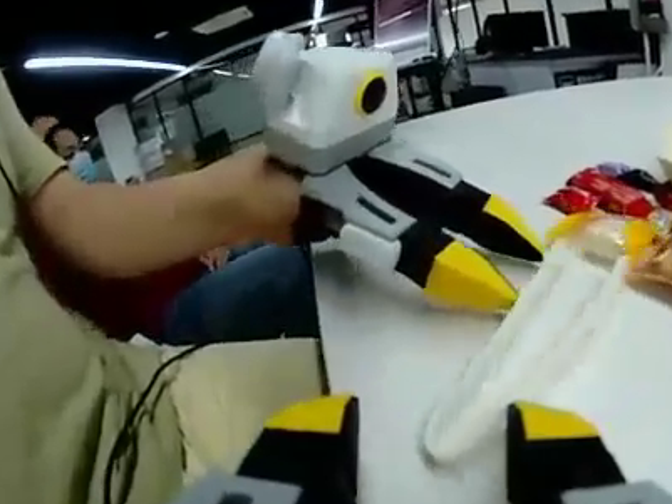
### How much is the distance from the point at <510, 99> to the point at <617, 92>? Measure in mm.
251 mm.

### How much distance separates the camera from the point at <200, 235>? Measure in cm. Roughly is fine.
26 cm.

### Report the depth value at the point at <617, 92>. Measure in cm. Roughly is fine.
51 cm.

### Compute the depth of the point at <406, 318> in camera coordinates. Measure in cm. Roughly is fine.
19 cm.

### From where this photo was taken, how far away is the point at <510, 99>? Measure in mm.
650 mm.

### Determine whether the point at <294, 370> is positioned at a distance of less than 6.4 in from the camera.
No.

